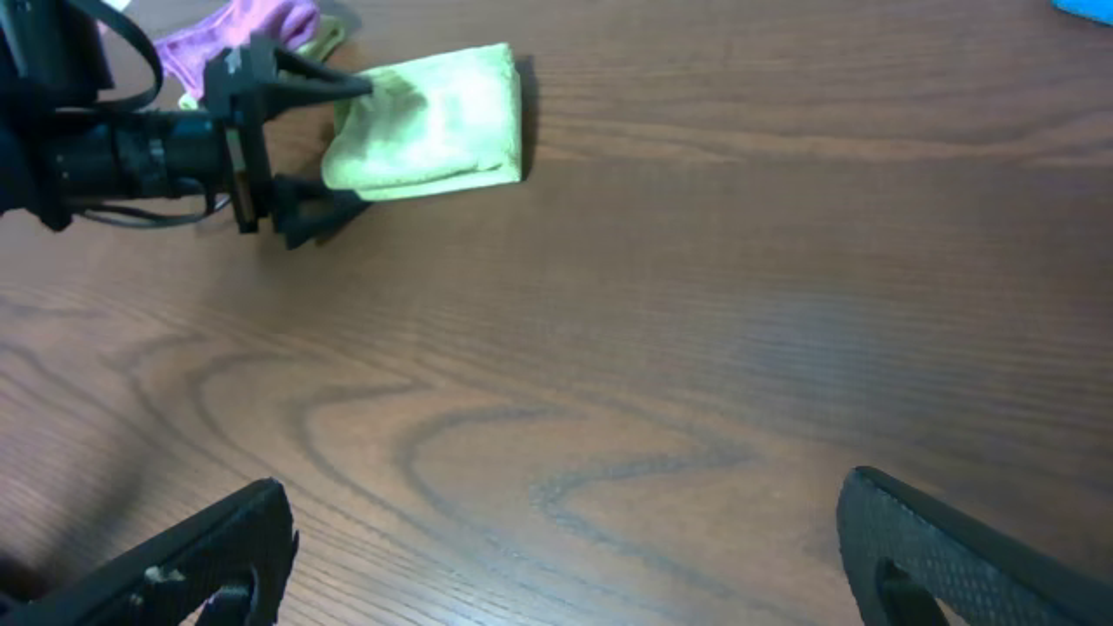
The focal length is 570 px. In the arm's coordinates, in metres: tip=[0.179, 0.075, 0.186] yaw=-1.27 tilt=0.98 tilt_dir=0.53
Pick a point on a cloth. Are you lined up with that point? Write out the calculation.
Cloth: at (426, 141)
Where the gripper would land if lowered straight down: (693, 585)
Error right in the picture: about -0.150 m
Error up in the picture: about 0.287 m
Picture right, in the arm's axes = (cos(yaw), sin(yaw)) = (cos(-1.27), sin(-1.27)) = (0.296, -0.955)
Picture up, in the arm's axes = (-sin(yaw), cos(yaw)) = (0.955, 0.296)
Move = error right * picture right + error up * picture up = -0.150 * (0.296, -0.955) + 0.287 * (0.955, 0.296) = (0.230, 0.228) m
Goal = tip + move = (0.179, 0.075) + (0.230, 0.228) = (0.409, 0.303) m
Distance to move = sqrt(0.230^2 + 0.228^2) = 0.324 m
Lined up (within 0.02 m)? 0.324 >= 0.02, so no
